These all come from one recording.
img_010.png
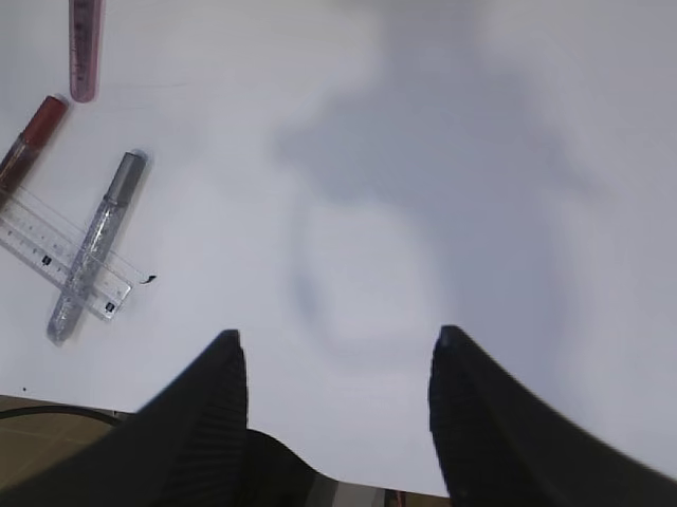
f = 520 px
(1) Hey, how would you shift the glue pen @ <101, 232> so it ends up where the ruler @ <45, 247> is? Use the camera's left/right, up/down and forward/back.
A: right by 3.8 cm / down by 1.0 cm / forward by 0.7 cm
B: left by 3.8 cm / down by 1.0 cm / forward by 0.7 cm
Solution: B: left by 3.8 cm / down by 1.0 cm / forward by 0.7 cm
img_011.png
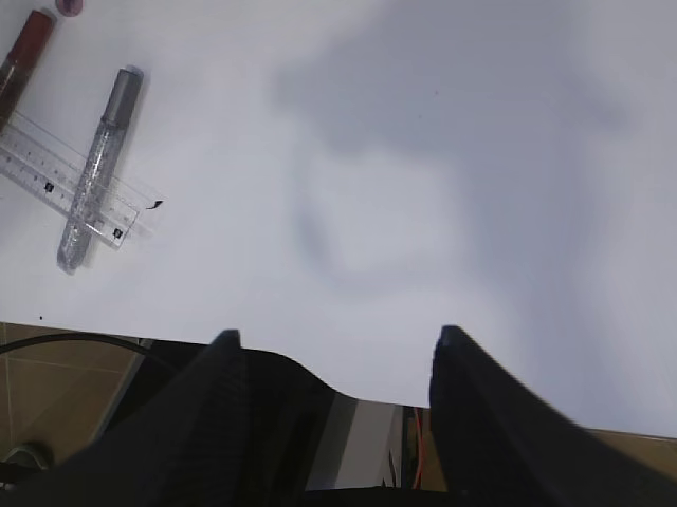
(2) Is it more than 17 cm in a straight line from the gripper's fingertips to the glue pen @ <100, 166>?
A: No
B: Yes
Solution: B: Yes
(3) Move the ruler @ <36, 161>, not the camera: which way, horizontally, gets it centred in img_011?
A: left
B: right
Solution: B: right
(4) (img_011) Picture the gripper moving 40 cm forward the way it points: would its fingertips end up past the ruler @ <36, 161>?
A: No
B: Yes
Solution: B: Yes
